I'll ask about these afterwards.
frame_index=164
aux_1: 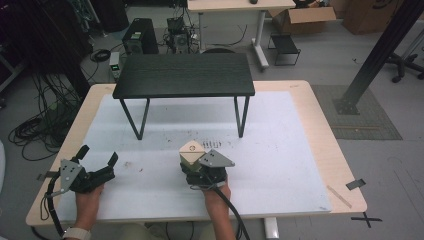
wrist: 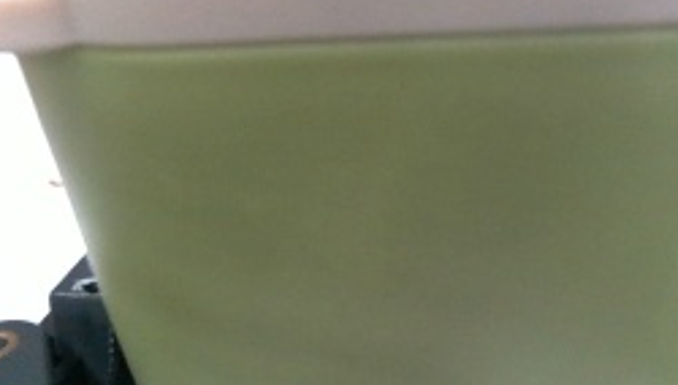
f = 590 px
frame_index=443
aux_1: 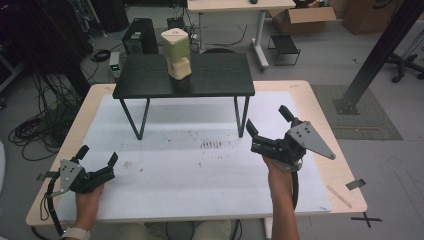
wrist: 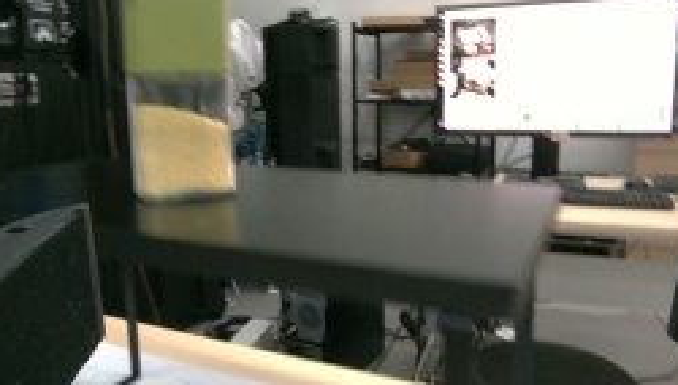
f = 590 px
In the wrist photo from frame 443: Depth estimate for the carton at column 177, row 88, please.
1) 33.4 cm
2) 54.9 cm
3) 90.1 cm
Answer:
1)
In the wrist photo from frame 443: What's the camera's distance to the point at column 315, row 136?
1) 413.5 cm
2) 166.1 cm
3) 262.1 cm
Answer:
3)
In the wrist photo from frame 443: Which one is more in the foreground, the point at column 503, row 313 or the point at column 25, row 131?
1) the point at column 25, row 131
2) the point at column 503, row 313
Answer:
2)
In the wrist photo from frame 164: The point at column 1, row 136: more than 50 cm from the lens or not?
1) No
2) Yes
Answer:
1)
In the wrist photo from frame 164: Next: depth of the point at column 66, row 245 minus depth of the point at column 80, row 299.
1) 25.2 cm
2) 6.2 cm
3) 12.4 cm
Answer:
3)
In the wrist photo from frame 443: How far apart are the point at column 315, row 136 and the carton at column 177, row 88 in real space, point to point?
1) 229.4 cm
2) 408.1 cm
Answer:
1)
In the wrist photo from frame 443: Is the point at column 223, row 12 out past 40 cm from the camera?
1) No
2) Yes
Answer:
1)
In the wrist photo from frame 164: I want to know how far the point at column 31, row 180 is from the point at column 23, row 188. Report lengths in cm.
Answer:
0.5 cm
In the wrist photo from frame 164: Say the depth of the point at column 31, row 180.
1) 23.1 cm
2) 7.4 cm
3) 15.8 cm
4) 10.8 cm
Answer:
1)
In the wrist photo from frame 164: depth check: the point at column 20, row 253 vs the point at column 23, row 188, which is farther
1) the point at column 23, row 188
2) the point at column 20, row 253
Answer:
1)
